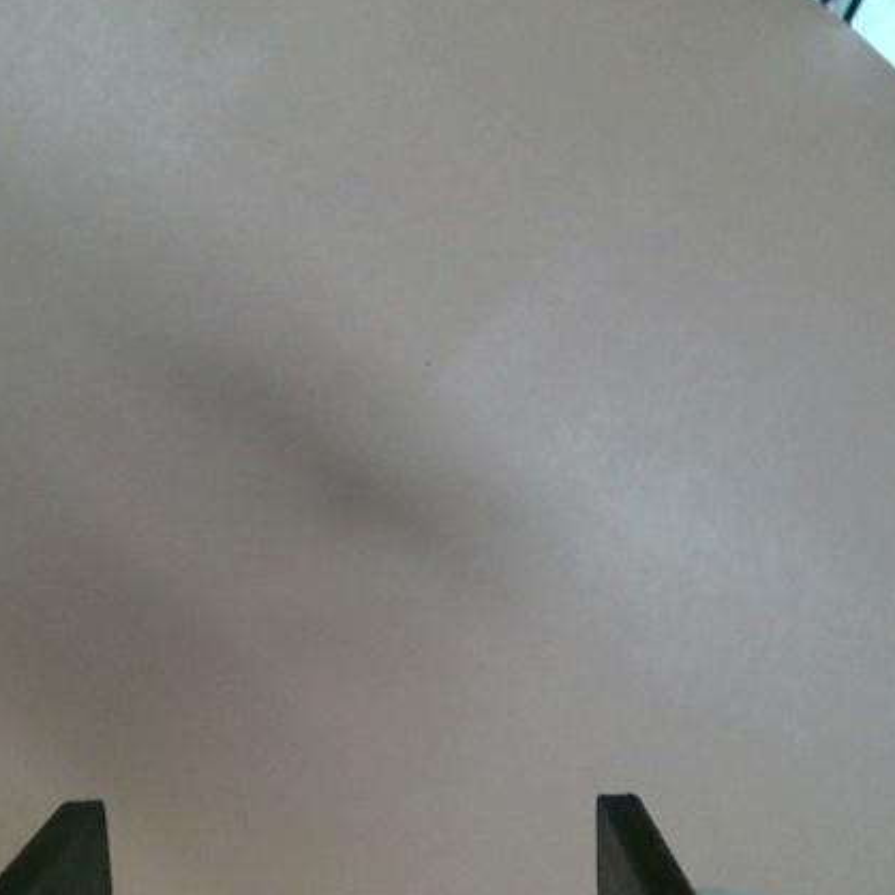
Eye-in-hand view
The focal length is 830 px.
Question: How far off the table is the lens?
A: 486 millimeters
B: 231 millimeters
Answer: A

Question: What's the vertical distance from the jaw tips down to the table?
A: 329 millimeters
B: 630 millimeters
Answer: A

